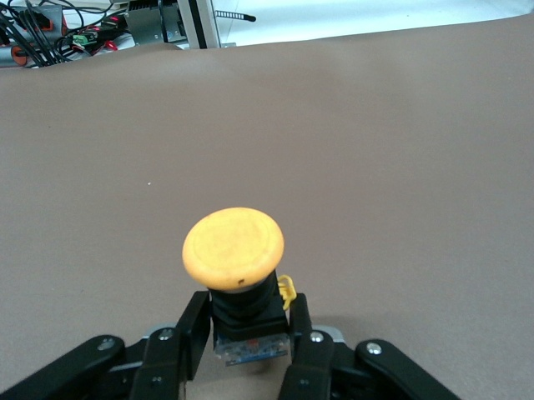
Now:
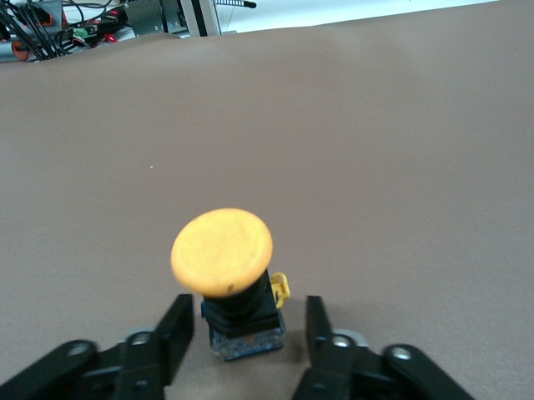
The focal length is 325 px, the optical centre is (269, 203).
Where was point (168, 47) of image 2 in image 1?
[168, 59]
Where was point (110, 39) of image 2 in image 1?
[110, 46]
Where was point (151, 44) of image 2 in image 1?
[150, 54]
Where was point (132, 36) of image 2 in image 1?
[131, 44]
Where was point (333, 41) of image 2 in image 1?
[331, 57]
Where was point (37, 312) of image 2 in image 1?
[35, 331]
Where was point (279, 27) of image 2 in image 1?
[278, 39]
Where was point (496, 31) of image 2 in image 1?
[490, 52]
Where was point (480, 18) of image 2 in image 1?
[474, 39]
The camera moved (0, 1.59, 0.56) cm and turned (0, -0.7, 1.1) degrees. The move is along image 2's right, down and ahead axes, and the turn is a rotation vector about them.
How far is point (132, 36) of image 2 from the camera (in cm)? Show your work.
Same point in image 1: (131, 44)
Lens distortion: small
Without the rotation = (131, 44) rotated by (0, 0.7, -1.1) degrees = (133, 47)
Parallax in y = 47 − 36 = 11 px
Pixels from centre = 47 − 203 = -156 px
Depth = (focal length × move down − pixels from centre × move ahead) ÷ parallax = (325 × 1.59 − (-156) × 0.56) ÷ 11 = (516.75 − (-87.36)) ÷ 11 = 604.11 ÷ 11 = 54.9 cm
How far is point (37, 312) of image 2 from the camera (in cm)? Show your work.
Same point in image 1: (35, 331)
Lens distortion: small
Without the rotation = (35, 331) rotated by (0, 0.7, -1.1) degrees = (43, 334)
Parallax in y = 334 − 312 = 22 px
Pixels from centre = 334 − 203 = 131 px
Depth = (focal length × move down − pixels from centre × move ahead) ÷ parallax = (325 × 1.59 − 131 × 0.56) ÷ 22 = (516.75 − 73.36) ÷ 22 = 443.39 ÷ 22 = 20.2 cm
